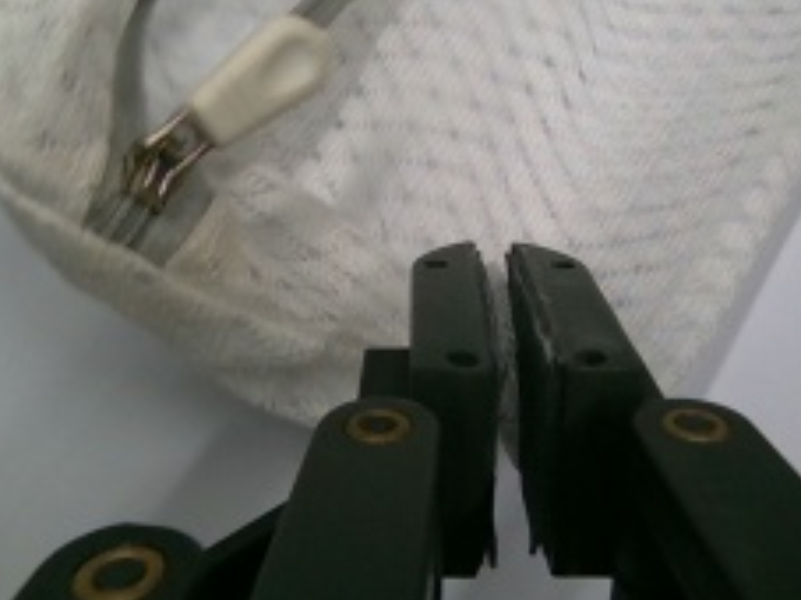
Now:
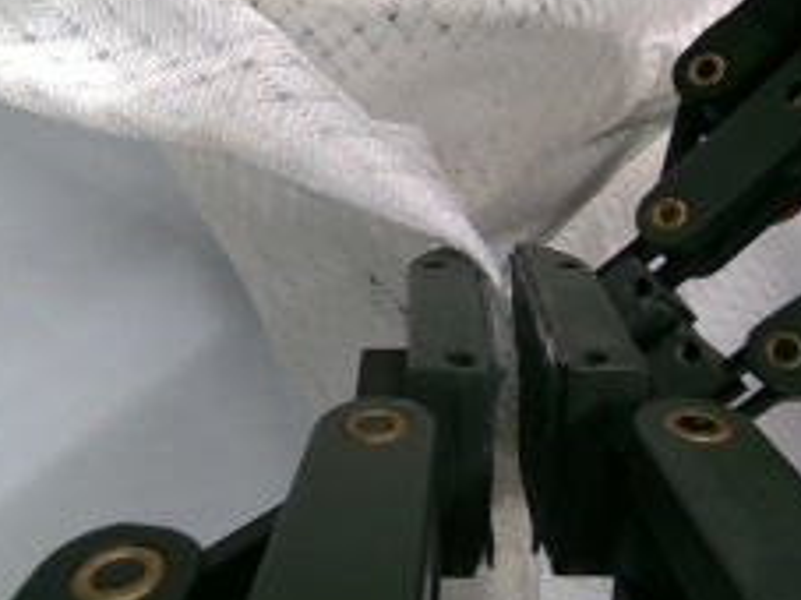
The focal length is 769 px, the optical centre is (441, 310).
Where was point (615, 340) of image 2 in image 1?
on the gripper
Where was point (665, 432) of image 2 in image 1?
on the gripper
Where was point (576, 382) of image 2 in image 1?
on the gripper
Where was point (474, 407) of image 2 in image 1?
on the gripper
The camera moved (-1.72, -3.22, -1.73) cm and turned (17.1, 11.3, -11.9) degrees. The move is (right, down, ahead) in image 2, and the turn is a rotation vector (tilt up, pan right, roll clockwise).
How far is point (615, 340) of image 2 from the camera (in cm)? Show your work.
Same point in image 1: it moves with the camera, so can't triangulate
Estimated depth: about 8.2 cm
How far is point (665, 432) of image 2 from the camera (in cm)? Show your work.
Same point in image 1: it moves with the camera, so can't triangulate
Estimated depth: about 7.0 cm
